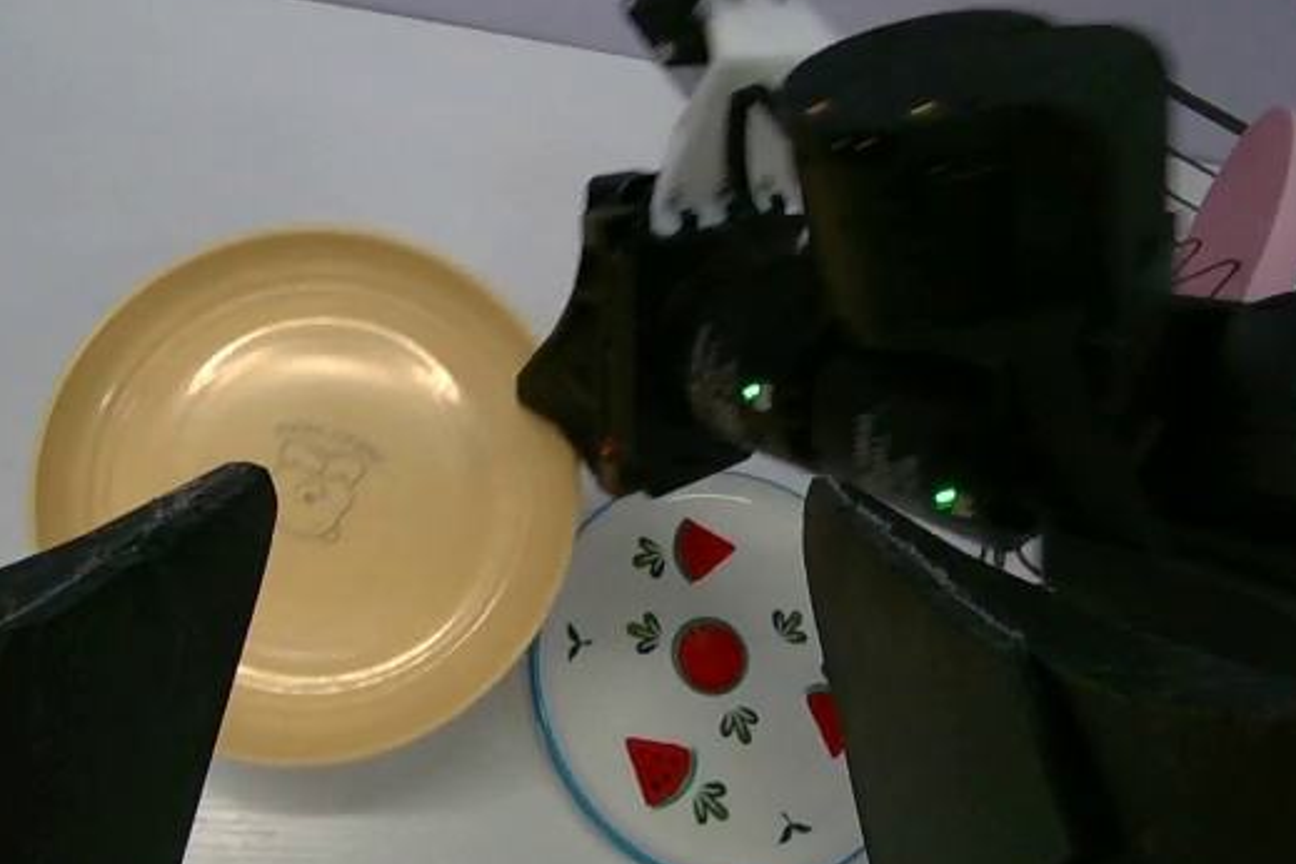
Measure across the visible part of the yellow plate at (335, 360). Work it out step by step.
Actual span ~ 19.6 cm
Edges: (151, 286), (493, 680)
Span in the image = sqrt((493 - 151)**2 + (680 - 286)**2) = 522 px
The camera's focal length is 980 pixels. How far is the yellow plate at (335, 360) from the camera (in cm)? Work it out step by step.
Distance from the camera = focal length * actual span / span in the image = 980 * 19.6 / 522 = 36.8 cm
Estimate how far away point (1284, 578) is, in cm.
17.0
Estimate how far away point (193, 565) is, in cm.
12.1
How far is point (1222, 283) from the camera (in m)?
0.580
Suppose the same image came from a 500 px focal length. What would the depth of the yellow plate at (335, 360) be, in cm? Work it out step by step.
Distance from the camera = focal length * actual span / span in the image = 500 * 19.6 / 522 = 18.8 cm
